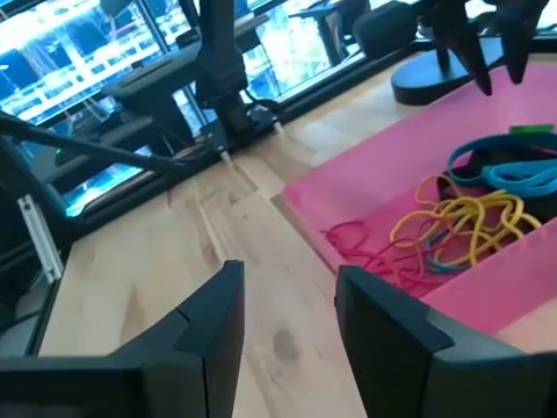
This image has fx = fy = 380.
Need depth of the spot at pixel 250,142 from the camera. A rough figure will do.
69 cm
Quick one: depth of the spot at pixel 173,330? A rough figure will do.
7 cm
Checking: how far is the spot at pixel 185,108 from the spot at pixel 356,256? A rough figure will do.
86 cm
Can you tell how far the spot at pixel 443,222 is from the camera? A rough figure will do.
31 cm
